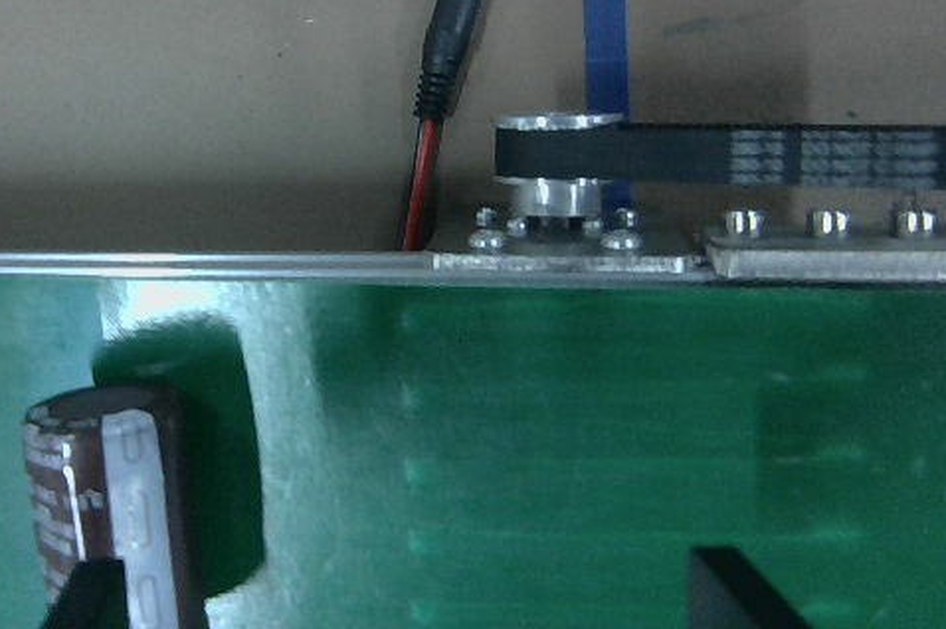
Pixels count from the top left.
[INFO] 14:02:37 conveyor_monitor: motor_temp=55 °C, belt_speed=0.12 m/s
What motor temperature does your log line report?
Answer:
55 °C
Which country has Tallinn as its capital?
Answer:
Estonia
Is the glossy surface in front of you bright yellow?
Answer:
No, the glossy surface is green.
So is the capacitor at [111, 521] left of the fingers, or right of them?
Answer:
left
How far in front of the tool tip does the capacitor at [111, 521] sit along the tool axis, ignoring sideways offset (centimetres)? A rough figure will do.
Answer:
about 2 centimeters
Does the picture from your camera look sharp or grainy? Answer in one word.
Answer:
Grainy
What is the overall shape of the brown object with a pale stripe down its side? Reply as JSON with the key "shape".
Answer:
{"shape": "cylinder"}
